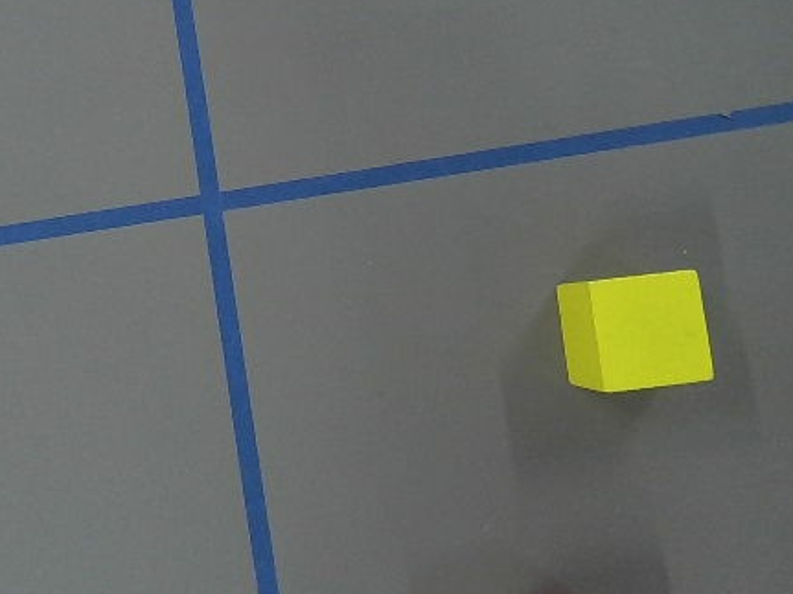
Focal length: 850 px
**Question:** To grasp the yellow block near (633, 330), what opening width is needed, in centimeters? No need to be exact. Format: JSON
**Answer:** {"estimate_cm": 6}

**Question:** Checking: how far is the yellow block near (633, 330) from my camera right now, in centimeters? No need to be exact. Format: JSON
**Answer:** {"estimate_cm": 38}

